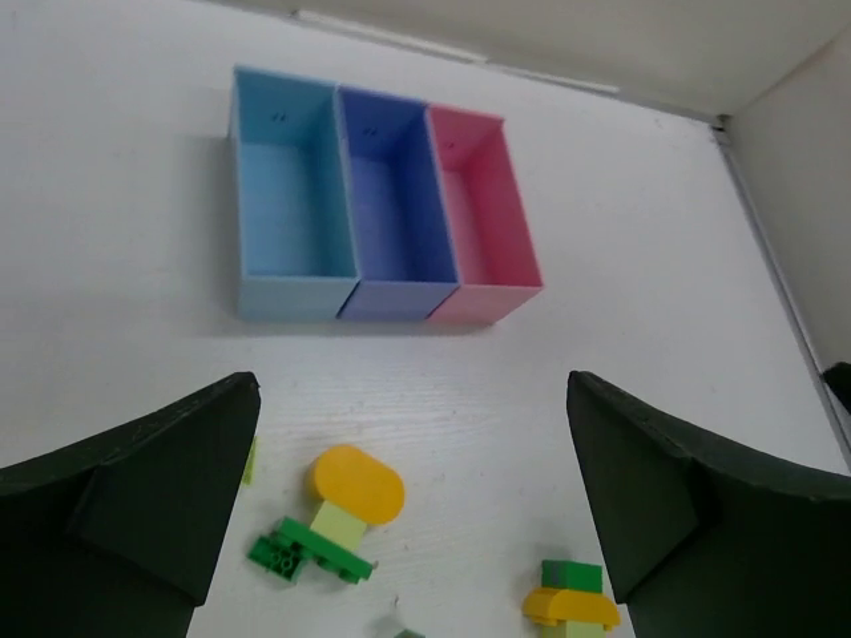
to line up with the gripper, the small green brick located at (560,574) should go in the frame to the left.
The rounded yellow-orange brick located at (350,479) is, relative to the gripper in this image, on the left.
